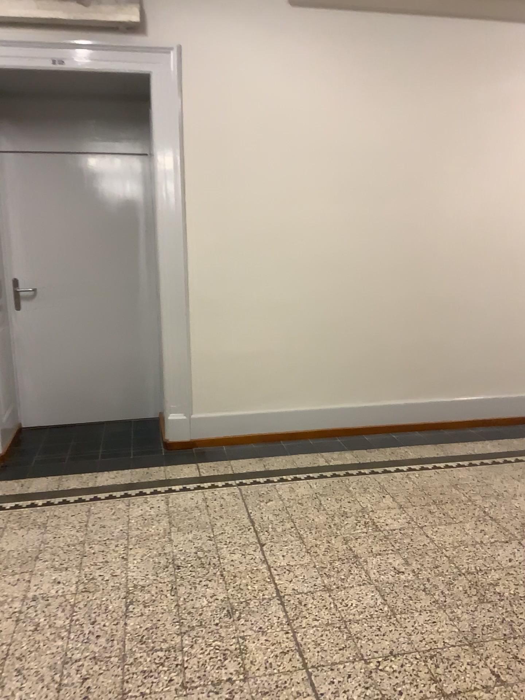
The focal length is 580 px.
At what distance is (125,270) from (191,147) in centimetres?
113

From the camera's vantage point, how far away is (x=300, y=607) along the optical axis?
226 cm

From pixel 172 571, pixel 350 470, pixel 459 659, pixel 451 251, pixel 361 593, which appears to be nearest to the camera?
pixel 459 659

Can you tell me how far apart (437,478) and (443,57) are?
2.71 m

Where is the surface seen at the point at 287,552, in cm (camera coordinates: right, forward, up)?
(12, 264, -95)

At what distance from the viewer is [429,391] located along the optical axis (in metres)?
4.28

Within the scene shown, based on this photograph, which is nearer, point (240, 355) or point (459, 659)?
point (459, 659)

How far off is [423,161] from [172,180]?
1695mm

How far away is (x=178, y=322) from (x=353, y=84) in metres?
1.90

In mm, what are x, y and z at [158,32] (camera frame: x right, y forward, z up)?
(-608, 3441, 1832)

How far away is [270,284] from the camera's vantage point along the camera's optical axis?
3881mm

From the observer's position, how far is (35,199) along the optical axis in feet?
13.3

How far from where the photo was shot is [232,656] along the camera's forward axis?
2.00 meters

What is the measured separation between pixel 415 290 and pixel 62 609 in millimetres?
2976

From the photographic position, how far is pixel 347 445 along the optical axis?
12.9 ft

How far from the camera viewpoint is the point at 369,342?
4109 mm

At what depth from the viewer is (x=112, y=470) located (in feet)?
11.5

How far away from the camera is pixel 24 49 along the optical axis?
3283 mm

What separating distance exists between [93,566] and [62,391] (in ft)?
6.78

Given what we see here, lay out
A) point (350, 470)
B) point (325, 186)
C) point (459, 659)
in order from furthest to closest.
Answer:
point (325, 186), point (350, 470), point (459, 659)

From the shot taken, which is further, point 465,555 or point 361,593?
point 465,555

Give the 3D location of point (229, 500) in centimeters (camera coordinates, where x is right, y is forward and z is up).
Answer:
(-17, 315, -86)

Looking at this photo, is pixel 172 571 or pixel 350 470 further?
pixel 350 470
